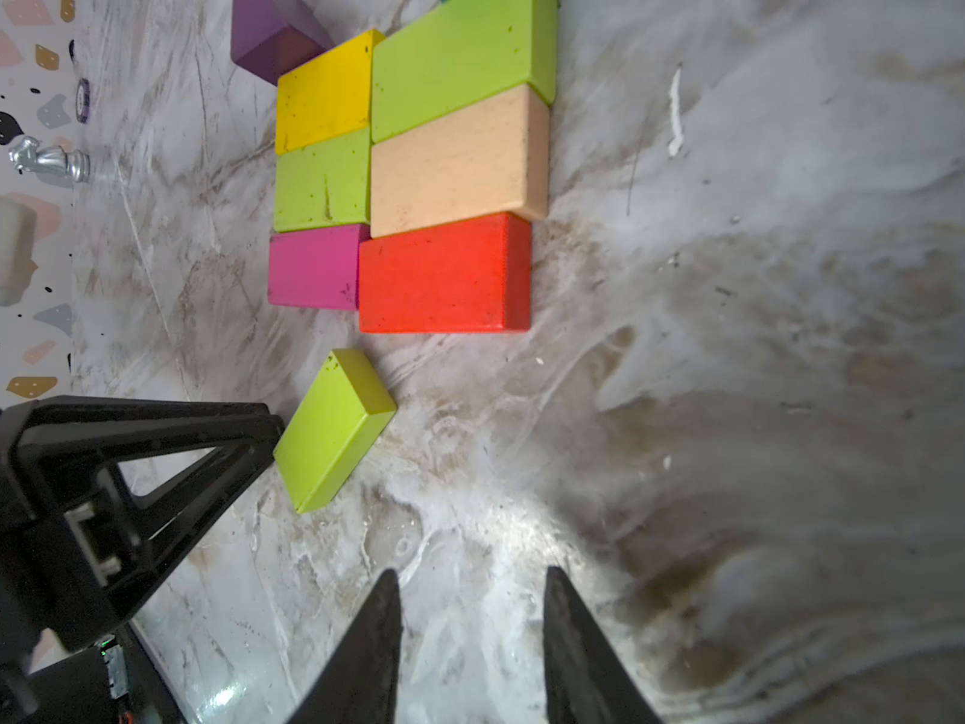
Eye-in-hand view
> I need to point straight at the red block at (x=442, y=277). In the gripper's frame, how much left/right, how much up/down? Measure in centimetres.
left by 1.0 centimetres, then up by 5.5 centimetres
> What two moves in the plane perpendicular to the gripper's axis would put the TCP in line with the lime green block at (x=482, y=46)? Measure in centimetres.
right by 0.2 centimetres, then up by 10.9 centimetres
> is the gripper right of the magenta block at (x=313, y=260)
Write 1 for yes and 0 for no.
1
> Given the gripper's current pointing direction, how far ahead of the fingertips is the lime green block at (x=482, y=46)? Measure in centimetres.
about 6.9 centimetres
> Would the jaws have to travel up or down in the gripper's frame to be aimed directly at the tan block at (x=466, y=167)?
up
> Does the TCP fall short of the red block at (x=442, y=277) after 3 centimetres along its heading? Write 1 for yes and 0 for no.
1
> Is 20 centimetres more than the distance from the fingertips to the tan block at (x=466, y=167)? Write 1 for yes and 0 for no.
1
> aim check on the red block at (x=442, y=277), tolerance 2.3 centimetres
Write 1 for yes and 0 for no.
0
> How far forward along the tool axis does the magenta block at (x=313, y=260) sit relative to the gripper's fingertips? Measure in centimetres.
about 9.1 centimetres
